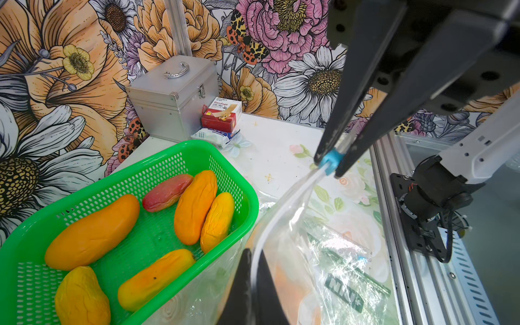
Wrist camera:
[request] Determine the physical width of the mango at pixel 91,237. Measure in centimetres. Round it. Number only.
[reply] 8
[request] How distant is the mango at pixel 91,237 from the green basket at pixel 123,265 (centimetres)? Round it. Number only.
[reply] 8
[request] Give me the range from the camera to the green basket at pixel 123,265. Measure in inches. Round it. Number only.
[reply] 14
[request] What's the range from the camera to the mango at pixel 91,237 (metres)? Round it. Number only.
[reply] 0.33
